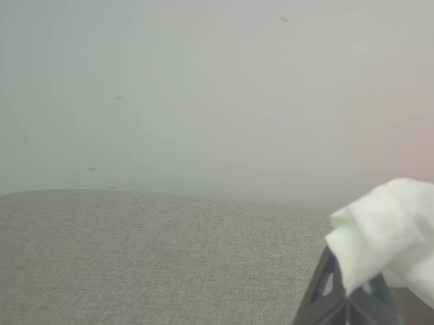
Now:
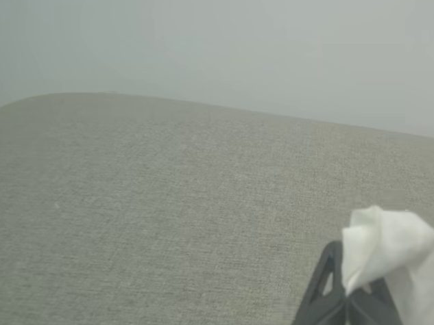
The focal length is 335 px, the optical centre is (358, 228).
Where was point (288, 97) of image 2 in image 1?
[300, 172]
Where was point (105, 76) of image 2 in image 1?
[81, 153]
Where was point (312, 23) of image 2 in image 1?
[329, 89]
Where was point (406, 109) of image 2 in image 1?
out of view
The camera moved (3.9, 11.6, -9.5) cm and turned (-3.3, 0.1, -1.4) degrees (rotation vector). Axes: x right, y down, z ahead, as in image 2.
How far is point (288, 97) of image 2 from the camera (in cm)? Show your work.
Match in image 1: (300, 172)
Lens distortion: small
With the camera's turn undone = (300, 172) rotated by (3.3, -0.1, 1.4) degrees = (300, 151)
Parallax in y = 151 − 97 = 54 px
Pixels from centre = 151 − 228 = -77 px
Depth = (focal length × move down − pixels from centre × move ahead) / parallax = (335 × 11.6 − (-77) × (-9.5)) / 54 = (3886 − 731.5) / 54 = 3154.5 / 54 = 58.4 cm
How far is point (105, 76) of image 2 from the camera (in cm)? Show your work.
Match in image 1: (81, 153)
Lens distortion: too large to triangulate
Estimated depth ≈ 54.8 cm
